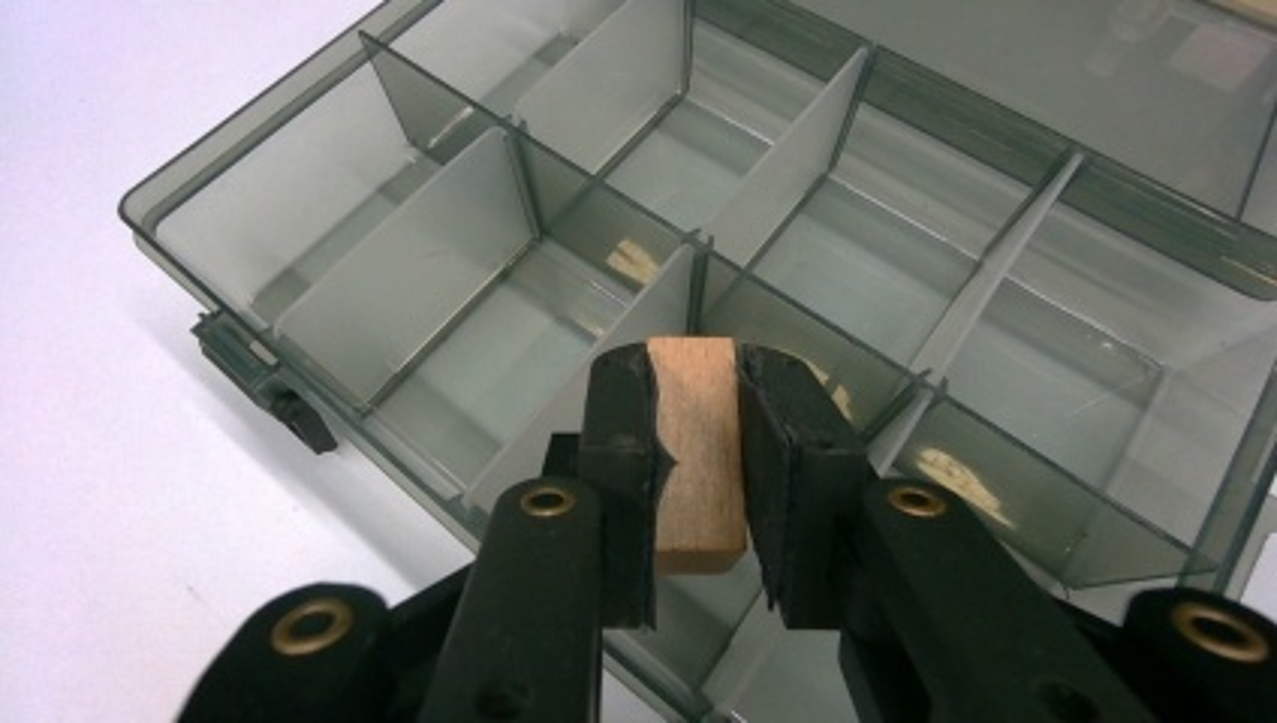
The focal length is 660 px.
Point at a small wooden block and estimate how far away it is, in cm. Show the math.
Pixel: (700, 453)
Edges: (692, 339), (704, 574)
Size in the image = √((704 − 692)² + (574 − 339)²) = 235 px
Real size ≈ 3.4 cm
Distance = focal length × real size ÷ size in the image = 660 × 3.4 ÷ 235 = 9.5 cm
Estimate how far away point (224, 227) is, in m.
0.144
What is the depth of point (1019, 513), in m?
0.122
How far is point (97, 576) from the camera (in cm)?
13.9
